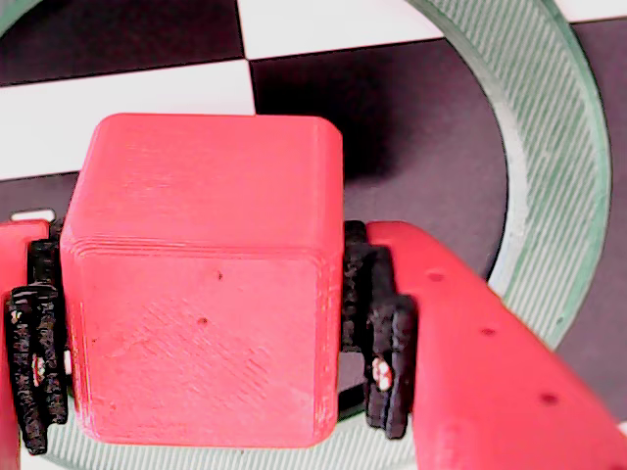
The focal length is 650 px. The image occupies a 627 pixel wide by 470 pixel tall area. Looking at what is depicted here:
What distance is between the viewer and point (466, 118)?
8.0 cm

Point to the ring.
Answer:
(550,167)

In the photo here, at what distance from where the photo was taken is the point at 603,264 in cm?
8.9

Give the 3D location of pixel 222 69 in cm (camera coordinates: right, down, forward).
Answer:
(-1.4, -2.0, 7.7)

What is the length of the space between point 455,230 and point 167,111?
4.1cm

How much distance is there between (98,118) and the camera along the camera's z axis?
80mm

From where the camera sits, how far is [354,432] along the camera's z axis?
99mm

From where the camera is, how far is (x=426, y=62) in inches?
3.04

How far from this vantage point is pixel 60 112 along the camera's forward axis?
3.13 inches

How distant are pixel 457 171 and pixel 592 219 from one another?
1.9 centimetres

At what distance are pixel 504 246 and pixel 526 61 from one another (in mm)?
25

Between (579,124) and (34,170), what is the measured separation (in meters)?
0.071

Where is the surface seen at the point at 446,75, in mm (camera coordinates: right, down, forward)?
(13, -19, 78)

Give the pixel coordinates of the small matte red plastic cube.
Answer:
(202, 280)

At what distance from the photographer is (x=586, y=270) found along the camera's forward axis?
0.284 ft

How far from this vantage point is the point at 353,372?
0.317 ft
